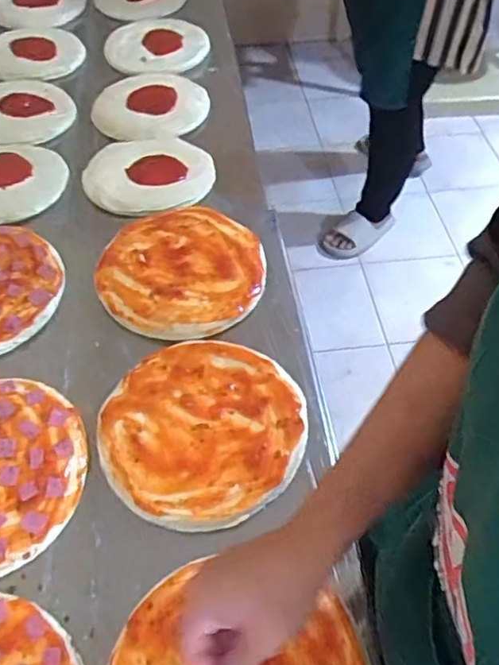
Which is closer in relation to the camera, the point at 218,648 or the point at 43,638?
the point at 218,648

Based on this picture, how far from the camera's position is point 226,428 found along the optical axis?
1.982 feet

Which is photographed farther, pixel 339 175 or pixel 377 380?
pixel 339 175

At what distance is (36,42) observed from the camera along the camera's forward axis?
117.9 centimetres

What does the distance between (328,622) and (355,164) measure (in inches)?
73.72

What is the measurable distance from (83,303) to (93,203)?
9.42 inches

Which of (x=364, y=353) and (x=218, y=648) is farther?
(x=364, y=353)

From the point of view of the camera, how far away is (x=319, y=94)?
2342mm

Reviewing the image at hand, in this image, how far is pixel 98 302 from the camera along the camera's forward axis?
712 millimetres

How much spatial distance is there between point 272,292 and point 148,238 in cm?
16.9

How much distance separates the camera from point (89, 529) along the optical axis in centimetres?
56.6

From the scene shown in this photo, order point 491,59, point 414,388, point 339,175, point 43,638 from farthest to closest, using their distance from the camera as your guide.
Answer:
point 491,59
point 339,175
point 43,638
point 414,388

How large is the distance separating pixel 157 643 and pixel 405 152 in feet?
5.436

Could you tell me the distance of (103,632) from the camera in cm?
51.6

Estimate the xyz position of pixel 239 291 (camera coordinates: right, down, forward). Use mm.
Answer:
(-12, -47, 706)

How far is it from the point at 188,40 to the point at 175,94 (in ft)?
0.614

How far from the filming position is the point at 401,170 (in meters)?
1.842

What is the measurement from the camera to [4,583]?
53.6 cm

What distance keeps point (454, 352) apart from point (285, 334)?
1.026 feet

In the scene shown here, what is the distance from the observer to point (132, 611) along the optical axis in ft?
1.679

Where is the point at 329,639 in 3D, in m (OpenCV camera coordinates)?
(0.063, 0.243, 0.487)

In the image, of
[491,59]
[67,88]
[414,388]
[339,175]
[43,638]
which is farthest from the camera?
[491,59]

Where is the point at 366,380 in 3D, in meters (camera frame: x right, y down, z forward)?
(0.301, 0.122, 1.566)
